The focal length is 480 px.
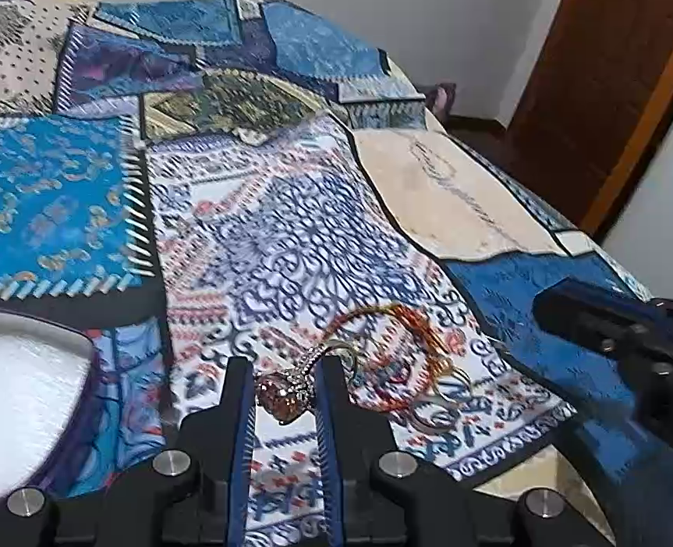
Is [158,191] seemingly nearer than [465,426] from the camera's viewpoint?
No

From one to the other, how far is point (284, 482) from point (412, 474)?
0.101m

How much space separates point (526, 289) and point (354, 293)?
129mm

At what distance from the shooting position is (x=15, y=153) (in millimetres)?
315

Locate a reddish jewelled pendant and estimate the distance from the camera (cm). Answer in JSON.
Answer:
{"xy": [285, 400], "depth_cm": 12.6}

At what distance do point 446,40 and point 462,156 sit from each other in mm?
1642

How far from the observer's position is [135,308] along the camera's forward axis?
9.85 inches

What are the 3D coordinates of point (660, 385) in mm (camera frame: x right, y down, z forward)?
(91, 32, 109)

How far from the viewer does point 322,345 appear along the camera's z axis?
0.220 m

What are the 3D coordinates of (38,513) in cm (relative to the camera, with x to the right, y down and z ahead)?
(-4.7, 4.0, 5.9)

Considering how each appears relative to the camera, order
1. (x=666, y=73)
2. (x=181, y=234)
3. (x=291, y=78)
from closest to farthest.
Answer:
(x=181, y=234) → (x=291, y=78) → (x=666, y=73)

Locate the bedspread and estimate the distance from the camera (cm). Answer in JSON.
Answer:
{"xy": [253, 257], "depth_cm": 24.6}

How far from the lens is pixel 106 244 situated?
0.276 m

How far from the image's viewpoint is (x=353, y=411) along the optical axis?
0.322 feet

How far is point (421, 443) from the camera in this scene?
189mm

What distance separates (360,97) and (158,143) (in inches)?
15.32

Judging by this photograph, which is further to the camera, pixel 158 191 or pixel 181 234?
pixel 158 191

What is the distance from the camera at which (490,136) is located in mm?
2306

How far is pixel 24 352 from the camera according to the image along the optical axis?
0.603 ft
